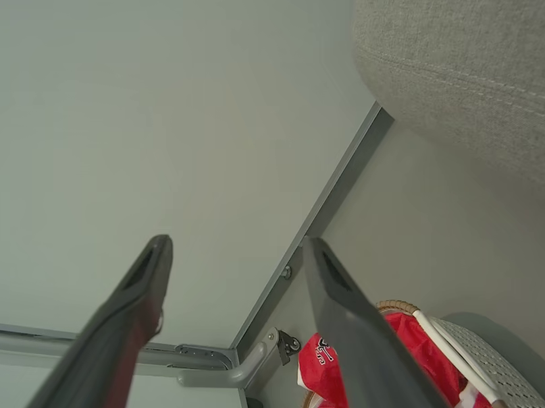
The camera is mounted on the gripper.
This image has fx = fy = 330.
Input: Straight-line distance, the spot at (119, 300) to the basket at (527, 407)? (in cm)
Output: They're about 39.8 centimeters apart.
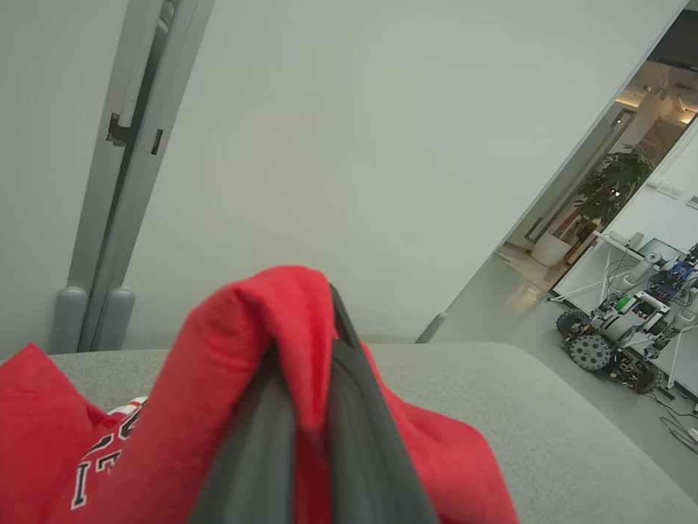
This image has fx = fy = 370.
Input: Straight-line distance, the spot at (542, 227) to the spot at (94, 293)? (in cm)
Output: They're about 491.9 centimeters apart.
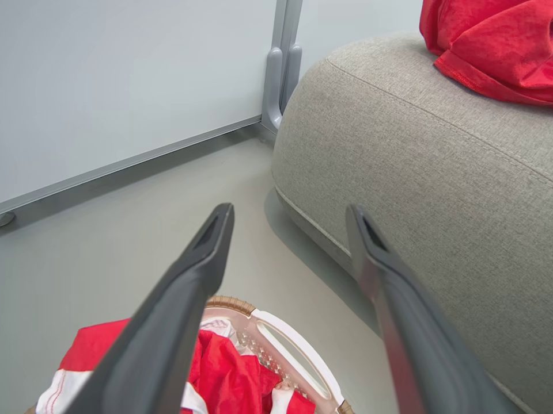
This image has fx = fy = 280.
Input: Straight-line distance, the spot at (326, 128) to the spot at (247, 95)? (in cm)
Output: They're about 35.3 centimeters apart.
